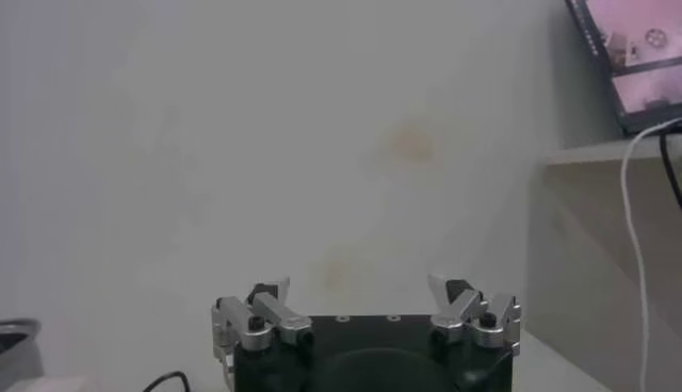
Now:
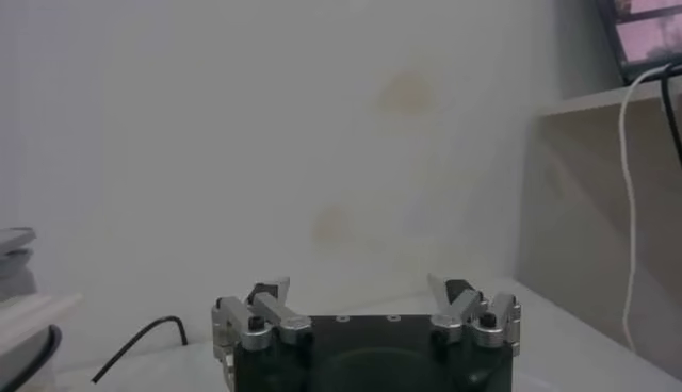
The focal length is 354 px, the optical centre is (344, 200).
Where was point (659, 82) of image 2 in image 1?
[657, 141]
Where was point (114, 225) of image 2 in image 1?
[122, 279]
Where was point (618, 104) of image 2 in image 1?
[619, 160]
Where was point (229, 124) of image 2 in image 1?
[236, 178]
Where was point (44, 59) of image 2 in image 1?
[62, 121]
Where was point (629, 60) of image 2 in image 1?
[627, 111]
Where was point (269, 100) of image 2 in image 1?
[275, 155]
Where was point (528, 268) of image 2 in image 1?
[538, 317]
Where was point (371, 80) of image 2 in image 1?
[374, 133]
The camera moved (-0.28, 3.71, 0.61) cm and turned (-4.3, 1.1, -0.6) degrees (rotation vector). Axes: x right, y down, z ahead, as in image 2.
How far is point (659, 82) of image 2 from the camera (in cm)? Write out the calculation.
In image 1: (657, 141)
Lens distortion: small
Corrected for the turn = (657, 141) rotated by (4.3, -1.1, 0.6) degrees = (650, 118)
Shift in y = 118 - 82 = 36 px
Pixels from centre = 118 - 200 = -82 px
Depth = (focal length × move down - pixels from centre × move ahead) / shift = (354 × 3.71 - (-82) × 0.61) / 36 = (1313.34 - (-50.02)) / 36 = 1363.36 / 36 = 37.9 cm
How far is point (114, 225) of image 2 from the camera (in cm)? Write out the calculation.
In image 1: (122, 279)
Lens distortion: small
Corrected for the turn = (122, 279) rotated by (4.3, -1.1, 0.6) degrees = (115, 250)
Shift in y = 250 - 225 = 25 px
Pixels from centre = 250 - 200 = 50 px
Depth = (focal length × move down - pixels from centre × move ahead) / shift = (354 × 3.71 - 50 × 0.61) / 25 = (1313.34 - 30.5) / 25 = 1282.84 / 25 = 51.3 cm
